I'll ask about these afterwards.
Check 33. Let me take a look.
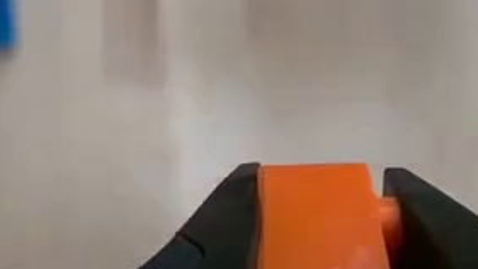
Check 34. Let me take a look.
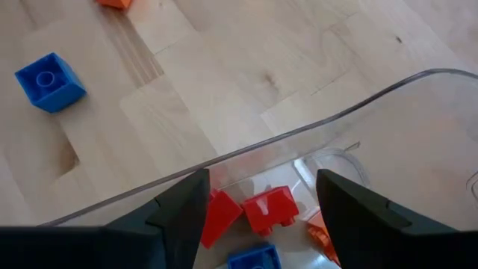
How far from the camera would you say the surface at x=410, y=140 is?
about 20.4 centimeters
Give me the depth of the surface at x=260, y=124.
about 20.3 centimeters
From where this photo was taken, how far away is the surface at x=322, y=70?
about 21.6 centimeters
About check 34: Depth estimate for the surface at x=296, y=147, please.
about 19.9 centimeters
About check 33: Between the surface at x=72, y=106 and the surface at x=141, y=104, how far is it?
about 2.9 centimeters
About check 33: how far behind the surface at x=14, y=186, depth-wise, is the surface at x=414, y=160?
about 5.5 centimeters
